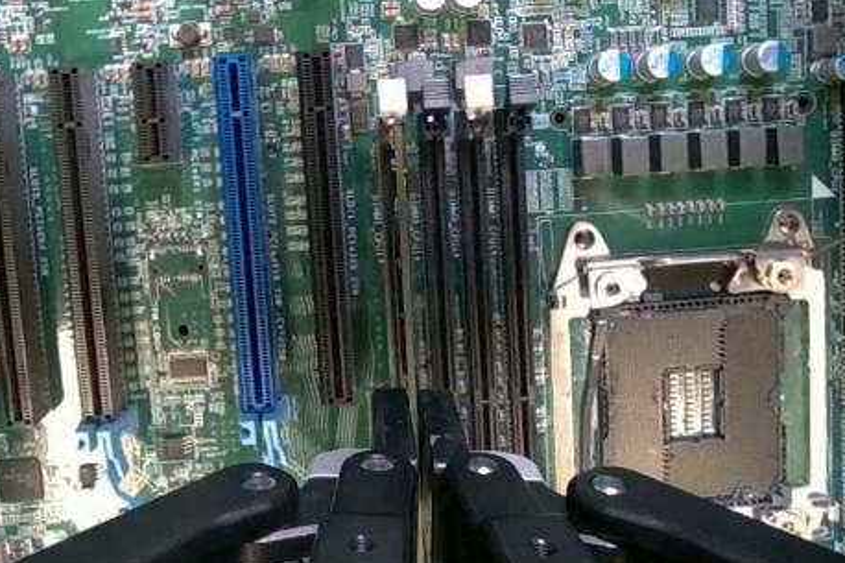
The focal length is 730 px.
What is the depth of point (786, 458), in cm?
19.9
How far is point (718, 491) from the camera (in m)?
0.20
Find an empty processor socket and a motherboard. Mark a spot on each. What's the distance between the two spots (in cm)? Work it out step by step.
Empty processor socket: at (689, 388), depth ~ 19.7 cm
Motherboard: at (194, 0), depth ~ 18.7 cm
Difference across the image ~ 16.8 cm
Depth difference = 19.7 - 18.7 = 1.0 cm
Total distance = sqrt(difference across the image**2 + depth difference**2) = sqrt(16.8**2 + 1.0**2) = 16.8 cm
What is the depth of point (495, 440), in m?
0.19
